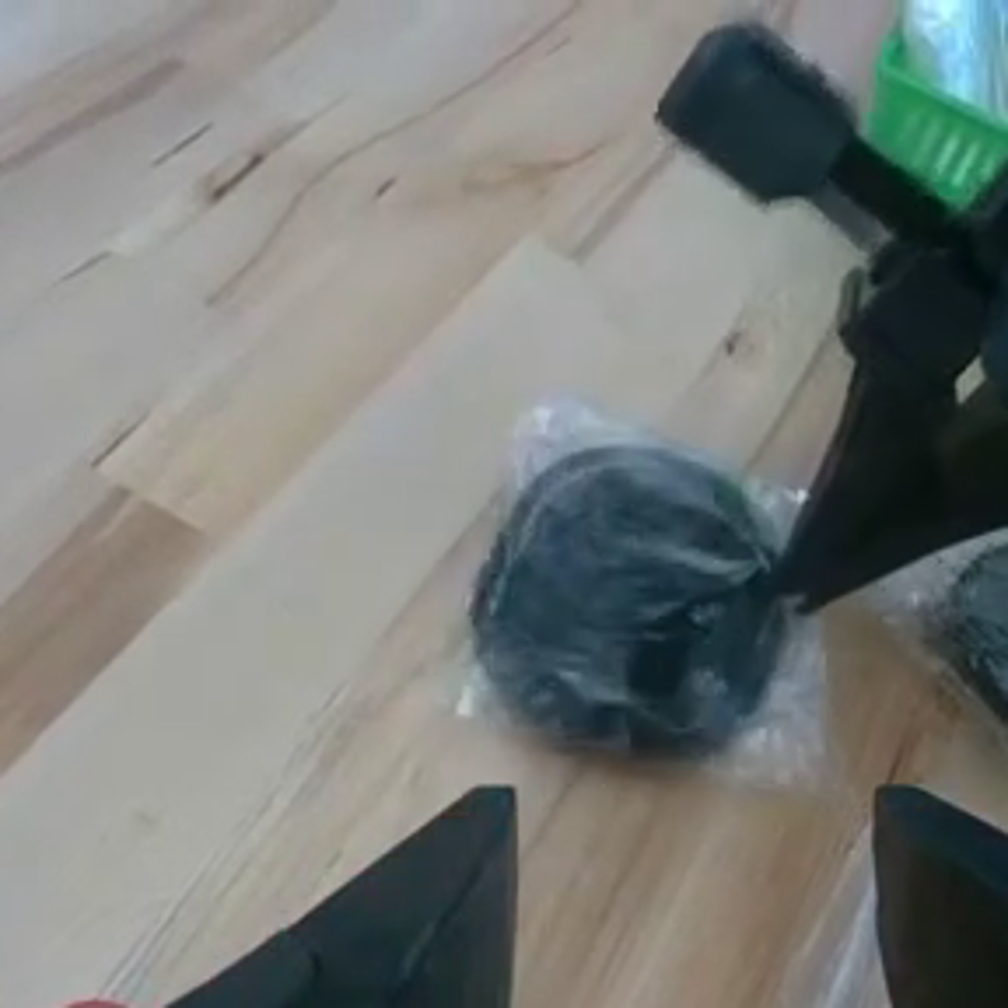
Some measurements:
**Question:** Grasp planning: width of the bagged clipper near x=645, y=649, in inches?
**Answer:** 3.3in

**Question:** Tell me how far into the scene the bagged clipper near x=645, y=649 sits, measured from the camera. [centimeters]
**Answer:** 26.4cm

